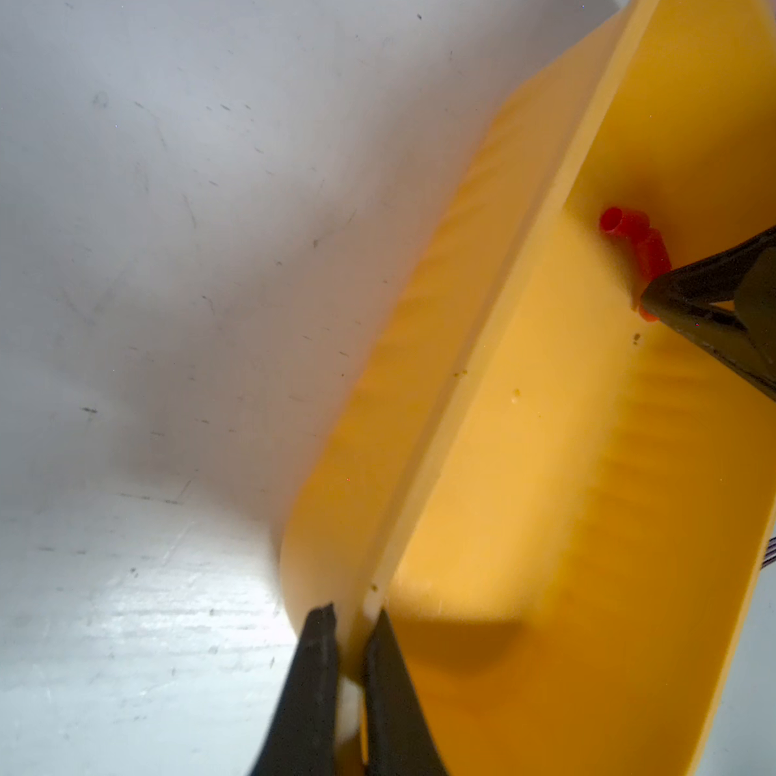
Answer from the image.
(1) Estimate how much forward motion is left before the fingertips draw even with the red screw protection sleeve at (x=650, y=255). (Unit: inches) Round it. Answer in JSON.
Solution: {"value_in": 6}
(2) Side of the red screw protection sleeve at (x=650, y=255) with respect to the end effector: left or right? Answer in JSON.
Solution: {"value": "right"}
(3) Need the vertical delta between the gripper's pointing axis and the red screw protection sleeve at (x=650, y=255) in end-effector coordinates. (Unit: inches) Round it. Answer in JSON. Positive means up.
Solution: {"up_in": 2}
